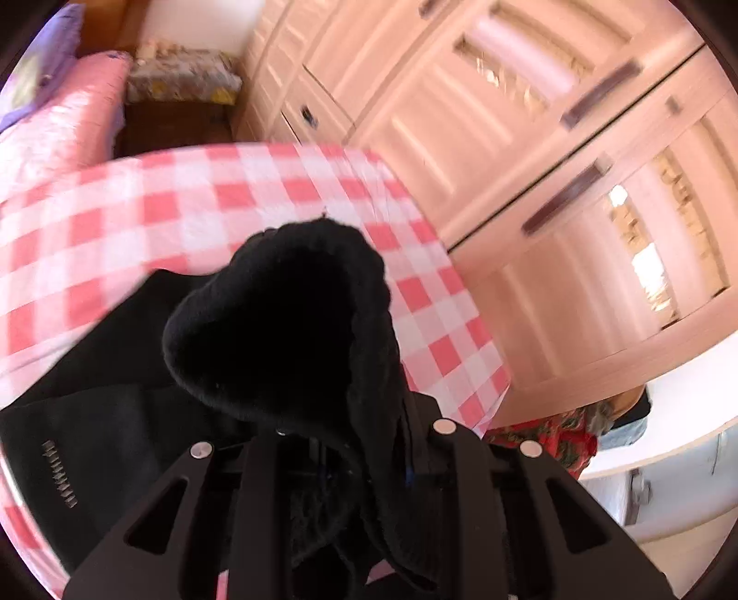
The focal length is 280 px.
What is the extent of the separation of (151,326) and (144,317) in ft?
0.039

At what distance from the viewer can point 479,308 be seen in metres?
0.525

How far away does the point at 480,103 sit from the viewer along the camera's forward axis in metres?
0.404

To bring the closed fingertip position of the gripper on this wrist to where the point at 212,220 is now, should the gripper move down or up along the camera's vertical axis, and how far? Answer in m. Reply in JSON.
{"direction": "up", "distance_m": 0.142}

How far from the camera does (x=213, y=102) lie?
3.099 feet

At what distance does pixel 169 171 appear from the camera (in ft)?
0.985

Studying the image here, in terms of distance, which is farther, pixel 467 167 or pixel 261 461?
pixel 467 167

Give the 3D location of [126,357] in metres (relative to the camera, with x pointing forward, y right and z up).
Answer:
(0.197, -0.230, -0.050)

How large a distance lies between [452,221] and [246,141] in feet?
3.844

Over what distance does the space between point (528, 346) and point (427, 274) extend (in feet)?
0.778

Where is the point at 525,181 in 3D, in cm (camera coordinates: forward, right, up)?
(39.6, 26.8, 21.0)

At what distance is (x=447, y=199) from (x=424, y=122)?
18.0cm

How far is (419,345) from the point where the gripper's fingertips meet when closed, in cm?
28.7

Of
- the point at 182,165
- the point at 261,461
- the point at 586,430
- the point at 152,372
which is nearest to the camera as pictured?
the point at 261,461

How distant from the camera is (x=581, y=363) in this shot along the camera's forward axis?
0.392m

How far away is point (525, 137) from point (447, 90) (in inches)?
7.75

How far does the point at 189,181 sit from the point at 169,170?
4.3cm

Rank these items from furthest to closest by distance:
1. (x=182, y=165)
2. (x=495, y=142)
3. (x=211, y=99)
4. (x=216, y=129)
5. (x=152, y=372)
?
(x=216, y=129) → (x=211, y=99) → (x=495, y=142) → (x=182, y=165) → (x=152, y=372)

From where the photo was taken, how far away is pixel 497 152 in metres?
0.421

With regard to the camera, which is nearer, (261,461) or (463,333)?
(261,461)

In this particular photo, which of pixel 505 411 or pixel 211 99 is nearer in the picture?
pixel 505 411

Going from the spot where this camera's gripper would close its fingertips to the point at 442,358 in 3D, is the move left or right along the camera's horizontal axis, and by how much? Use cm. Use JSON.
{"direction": "right", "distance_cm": 11.5}

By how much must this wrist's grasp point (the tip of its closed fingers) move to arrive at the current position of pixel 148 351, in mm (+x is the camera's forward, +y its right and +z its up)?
(82, -210, -9)

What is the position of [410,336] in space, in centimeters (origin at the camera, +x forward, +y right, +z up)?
(40.5, 6.3, -4.4)

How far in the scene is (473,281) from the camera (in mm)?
525

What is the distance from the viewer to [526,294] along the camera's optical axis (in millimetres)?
451

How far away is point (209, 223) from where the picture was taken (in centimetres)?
30.9
